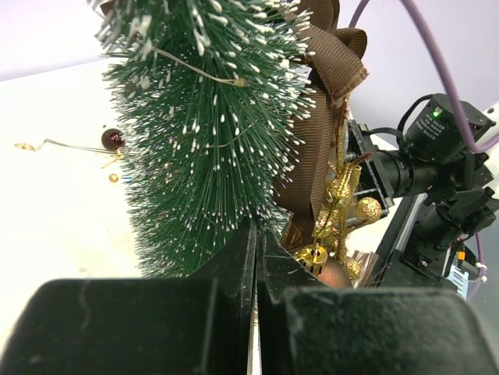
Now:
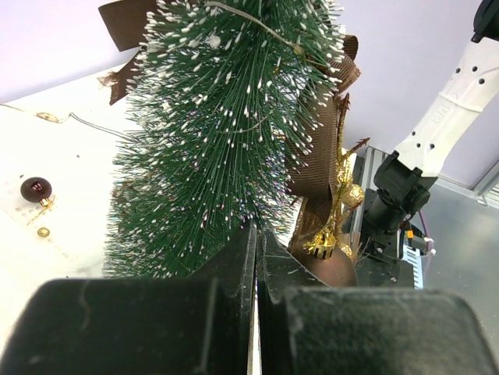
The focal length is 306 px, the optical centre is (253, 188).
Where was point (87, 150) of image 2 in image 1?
hidden
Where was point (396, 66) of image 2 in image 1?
[485, 75]
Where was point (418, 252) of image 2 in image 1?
[466, 276]
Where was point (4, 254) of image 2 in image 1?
[82, 190]
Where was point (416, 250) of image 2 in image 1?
[465, 273]
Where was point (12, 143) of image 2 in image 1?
[100, 97]
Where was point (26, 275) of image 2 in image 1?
[96, 211]
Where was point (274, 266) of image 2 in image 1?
on the gripper
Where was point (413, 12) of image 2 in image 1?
out of view
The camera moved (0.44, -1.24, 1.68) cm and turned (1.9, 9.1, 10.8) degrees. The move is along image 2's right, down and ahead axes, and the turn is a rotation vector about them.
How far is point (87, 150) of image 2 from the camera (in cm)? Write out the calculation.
Same point in image 1: hidden, so can't triangulate
Depth by eye ~ 56.0 cm
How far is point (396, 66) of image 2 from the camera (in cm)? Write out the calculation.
Same point in image 1: (485, 75)
Lens distortion: small
Corrected for the turn = (485, 75) rotated by (-1.9, -9.1, -10.8) degrees = (393, 63)
Disparity in x = 393 - 396 = -3 px, too small to triangulate
Depth by eye ~ 69.4 cm
